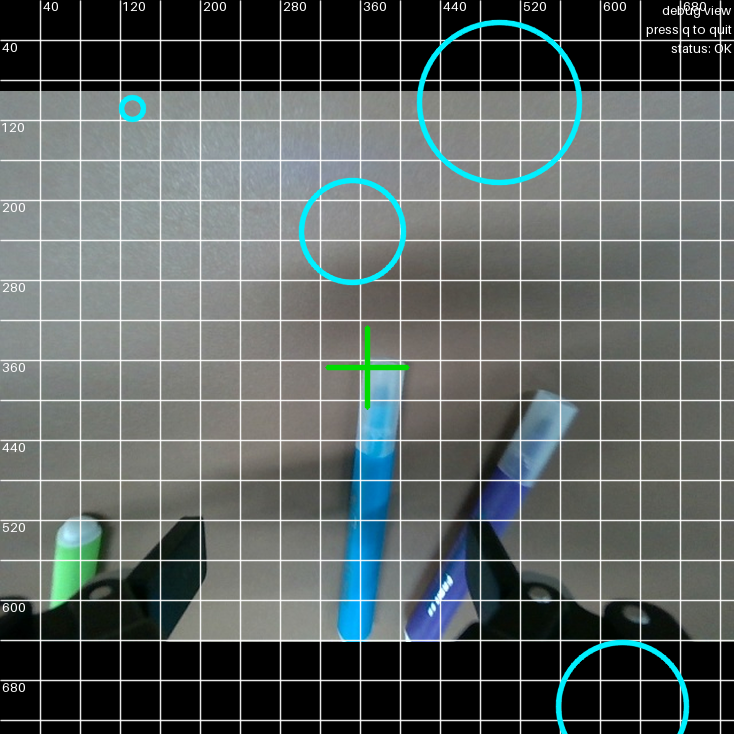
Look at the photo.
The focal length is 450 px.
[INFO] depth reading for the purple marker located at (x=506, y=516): 0.18m
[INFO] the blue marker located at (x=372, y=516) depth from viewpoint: 0.18m
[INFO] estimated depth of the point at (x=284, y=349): 0.17m
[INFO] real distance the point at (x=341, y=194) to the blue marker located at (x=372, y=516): 0.12m
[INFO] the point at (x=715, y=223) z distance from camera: 0.16m
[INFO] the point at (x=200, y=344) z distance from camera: 0.17m
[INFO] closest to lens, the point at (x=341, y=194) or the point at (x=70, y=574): The point at (x=341, y=194)
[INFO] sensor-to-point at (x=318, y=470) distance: 0.18m
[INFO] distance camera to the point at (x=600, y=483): 0.19m
